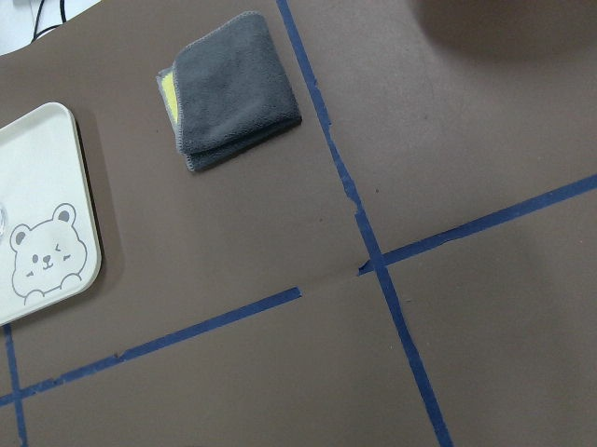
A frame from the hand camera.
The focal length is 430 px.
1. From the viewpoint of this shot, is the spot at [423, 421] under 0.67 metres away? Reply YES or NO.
YES
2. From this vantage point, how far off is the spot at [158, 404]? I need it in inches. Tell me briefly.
The spot at [158, 404] sits 15.5 inches from the camera.
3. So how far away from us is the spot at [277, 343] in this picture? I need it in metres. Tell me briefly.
The camera is separated from the spot at [277, 343] by 0.371 metres.
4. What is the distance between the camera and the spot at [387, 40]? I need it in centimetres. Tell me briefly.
The depth of the spot at [387, 40] is 38.9 centimetres.
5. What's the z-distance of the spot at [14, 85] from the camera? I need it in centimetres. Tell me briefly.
The camera is separated from the spot at [14, 85] by 52.6 centimetres.
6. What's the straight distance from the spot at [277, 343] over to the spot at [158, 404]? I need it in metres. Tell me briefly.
Going straight from the spot at [277, 343] to the spot at [158, 404] covers 0.129 metres.
